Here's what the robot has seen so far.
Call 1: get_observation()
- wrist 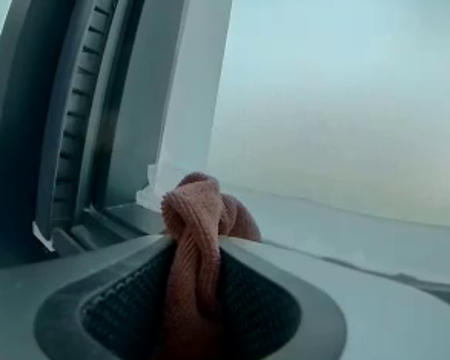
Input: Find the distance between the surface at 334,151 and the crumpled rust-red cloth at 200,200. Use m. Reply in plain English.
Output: The surface at 334,151 and the crumpled rust-red cloth at 200,200 sit about 0.092 m from each other.
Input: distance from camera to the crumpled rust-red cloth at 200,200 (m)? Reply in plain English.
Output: The depth of the crumpled rust-red cloth at 200,200 is 0.106 m.
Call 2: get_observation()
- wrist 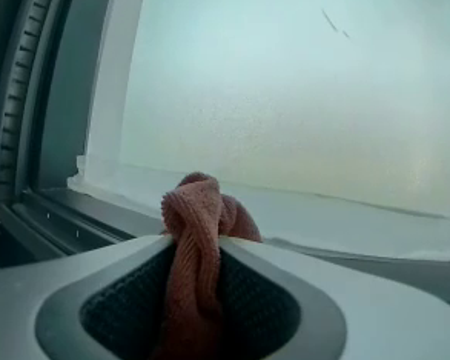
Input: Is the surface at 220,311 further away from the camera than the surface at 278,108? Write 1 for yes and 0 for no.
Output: 0
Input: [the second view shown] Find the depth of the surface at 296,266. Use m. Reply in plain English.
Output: The camera is separated from the surface at 296,266 by 0.083 m.
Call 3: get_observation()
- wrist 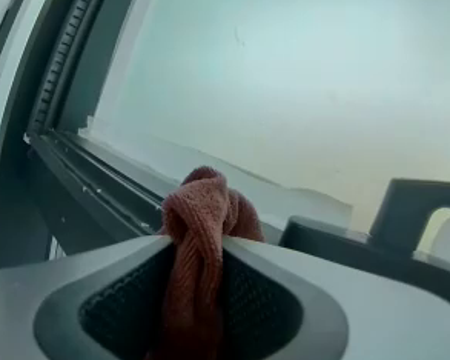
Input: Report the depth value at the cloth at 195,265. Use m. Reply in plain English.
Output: Measured from the camera, the cloth at 195,265 is 0.094 m away.
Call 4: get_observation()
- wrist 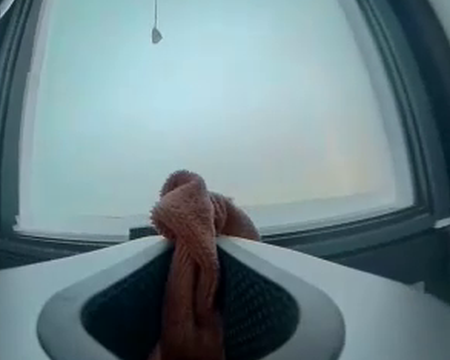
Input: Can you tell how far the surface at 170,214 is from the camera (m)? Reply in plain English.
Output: The range from the camera to the surface at 170,214 is 0.100 m.
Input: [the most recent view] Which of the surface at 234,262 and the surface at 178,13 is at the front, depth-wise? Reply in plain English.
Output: Checking the surface at 234,262 against the surface at 178,13, the one with less depth is the surface at 234,262.
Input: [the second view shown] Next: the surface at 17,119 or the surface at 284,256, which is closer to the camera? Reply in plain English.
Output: Checking the surface at 17,119 against the surface at 284,256, the one with less depth is the surface at 284,256.
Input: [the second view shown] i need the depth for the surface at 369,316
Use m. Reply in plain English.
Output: As far as I can tell, the surface at 369,316 is 0.060 m from the camera.
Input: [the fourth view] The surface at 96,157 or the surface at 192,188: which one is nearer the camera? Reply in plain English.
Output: When the surface at 96,157 and the surface at 192,188 are compared by distance to the camera, the closer is the surface at 192,188.
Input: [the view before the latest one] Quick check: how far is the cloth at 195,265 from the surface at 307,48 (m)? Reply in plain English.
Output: The 3D distance between the cloth at 195,265 and the surface at 307,48 comes to 0.177 m.
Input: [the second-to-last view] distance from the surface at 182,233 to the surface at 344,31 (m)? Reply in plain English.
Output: Going straight from the surface at 182,233 to the surface at 344,31 covers 0.186 m.
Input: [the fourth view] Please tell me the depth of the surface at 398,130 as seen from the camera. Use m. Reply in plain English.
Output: The surface at 398,130 is at a depth of 0.319 m.
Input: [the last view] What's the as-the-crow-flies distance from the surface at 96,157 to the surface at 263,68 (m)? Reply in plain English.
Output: The surface at 96,157 and the surface at 263,68 sit about 0.366 m from each other.
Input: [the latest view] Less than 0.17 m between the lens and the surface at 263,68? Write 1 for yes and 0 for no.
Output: 0
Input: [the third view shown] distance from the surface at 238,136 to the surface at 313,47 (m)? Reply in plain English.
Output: The estimated distance from the surface at 313,47 to the surface at 238,136 is 0.098 m.
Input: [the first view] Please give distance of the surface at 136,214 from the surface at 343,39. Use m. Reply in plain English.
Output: The straight-line distance between the surface at 136,214 and the surface at 343,39 is 0.192 m.
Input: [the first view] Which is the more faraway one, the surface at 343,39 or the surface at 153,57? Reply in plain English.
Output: Checking the surface at 343,39 against the surface at 153,57, the farther from the camera turns out to be the surface at 153,57.
